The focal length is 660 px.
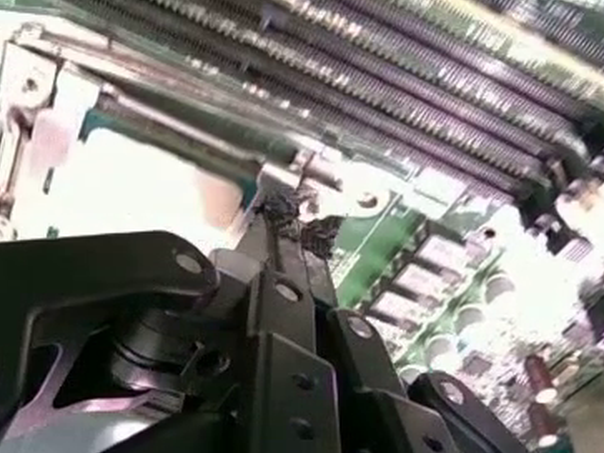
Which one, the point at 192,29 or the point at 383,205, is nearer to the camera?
the point at 192,29

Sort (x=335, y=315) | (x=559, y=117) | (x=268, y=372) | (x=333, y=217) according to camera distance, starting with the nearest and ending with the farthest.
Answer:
(x=268, y=372) → (x=335, y=315) → (x=559, y=117) → (x=333, y=217)

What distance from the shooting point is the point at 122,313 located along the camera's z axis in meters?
0.10

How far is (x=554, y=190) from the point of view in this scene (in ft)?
0.49

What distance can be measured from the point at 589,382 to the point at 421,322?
0.06m

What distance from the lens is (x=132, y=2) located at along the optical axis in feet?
0.44

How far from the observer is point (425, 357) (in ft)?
0.64

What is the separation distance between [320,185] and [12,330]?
0.09 metres

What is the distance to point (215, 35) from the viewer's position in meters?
0.14

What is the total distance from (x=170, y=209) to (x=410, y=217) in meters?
0.06

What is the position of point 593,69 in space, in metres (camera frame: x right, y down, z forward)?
(0.057, -0.031, 0.140)

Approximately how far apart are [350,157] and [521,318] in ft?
0.23

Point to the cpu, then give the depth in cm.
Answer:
(142, 180), 15.4 cm

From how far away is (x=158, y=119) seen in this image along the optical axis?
0.480 ft

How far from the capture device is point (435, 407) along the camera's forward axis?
4.52 inches

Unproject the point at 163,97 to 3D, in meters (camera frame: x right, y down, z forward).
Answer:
(-0.031, -0.028, 0.147)

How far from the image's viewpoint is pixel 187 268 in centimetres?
11.0

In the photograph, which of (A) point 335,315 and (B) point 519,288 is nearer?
(A) point 335,315
